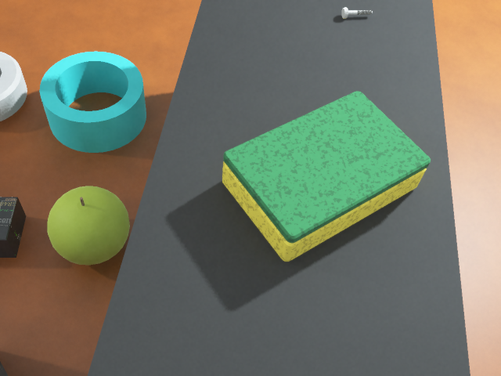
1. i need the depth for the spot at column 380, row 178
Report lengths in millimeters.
283mm
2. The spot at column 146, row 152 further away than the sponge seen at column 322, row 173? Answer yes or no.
Yes
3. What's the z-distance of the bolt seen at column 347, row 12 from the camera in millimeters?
393mm
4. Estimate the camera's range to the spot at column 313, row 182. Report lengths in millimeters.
278mm
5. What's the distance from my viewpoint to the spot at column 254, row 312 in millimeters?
262mm
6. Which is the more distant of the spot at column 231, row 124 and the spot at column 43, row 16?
The spot at column 43, row 16
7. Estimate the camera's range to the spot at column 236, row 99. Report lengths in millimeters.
343mm
